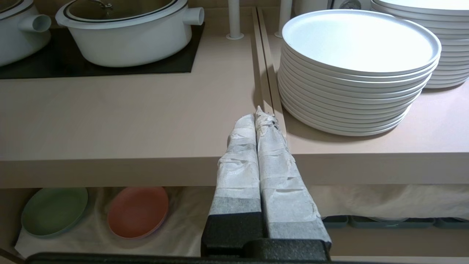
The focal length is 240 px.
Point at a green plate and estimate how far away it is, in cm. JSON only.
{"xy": [56, 206], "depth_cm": 78.4}
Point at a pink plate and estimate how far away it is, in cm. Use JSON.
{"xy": [140, 204], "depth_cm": 77.6}
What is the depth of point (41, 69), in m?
0.611
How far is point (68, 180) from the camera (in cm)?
43.2
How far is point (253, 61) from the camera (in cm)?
59.5
